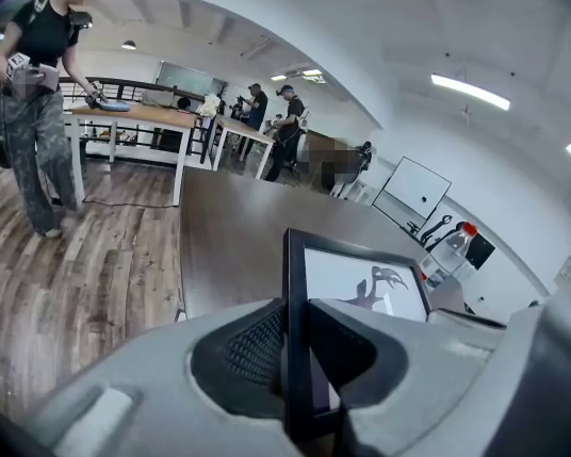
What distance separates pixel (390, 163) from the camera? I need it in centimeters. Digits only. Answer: 314.0
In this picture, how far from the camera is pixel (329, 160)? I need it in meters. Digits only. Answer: 3.909
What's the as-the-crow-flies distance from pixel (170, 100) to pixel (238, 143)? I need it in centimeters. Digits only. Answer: 225.1
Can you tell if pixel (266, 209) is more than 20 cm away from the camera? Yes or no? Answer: Yes.
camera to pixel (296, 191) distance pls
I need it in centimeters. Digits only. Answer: 60.9
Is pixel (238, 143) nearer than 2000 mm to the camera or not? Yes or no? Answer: No.
